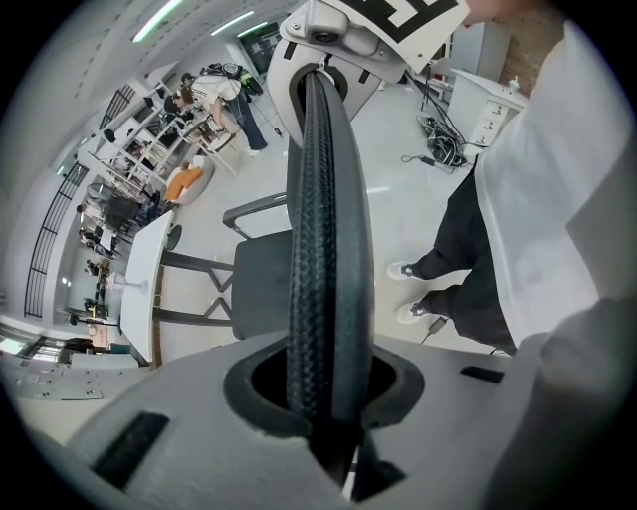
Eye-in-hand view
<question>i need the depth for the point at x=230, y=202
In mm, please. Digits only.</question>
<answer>1584</answer>
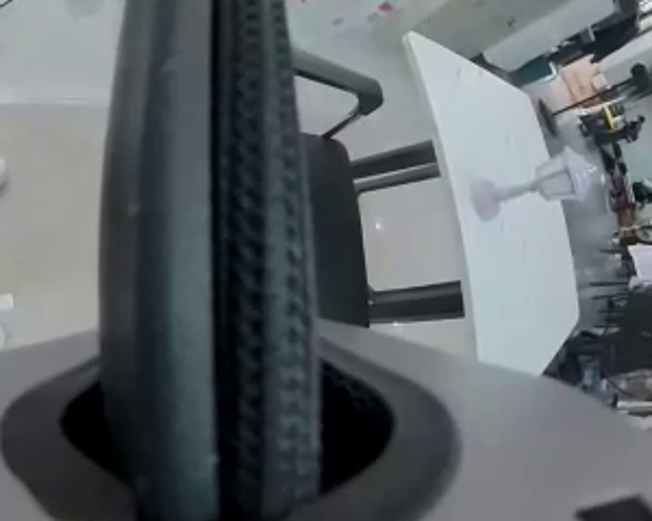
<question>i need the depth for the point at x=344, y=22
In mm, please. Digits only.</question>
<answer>1265</answer>
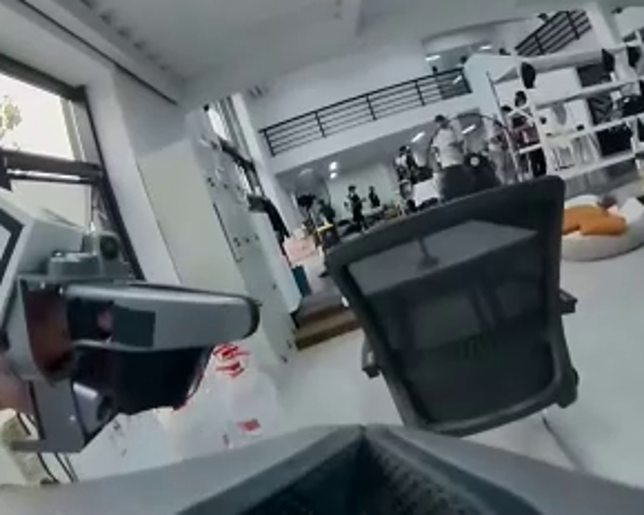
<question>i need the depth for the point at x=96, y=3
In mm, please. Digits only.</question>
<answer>1720</answer>
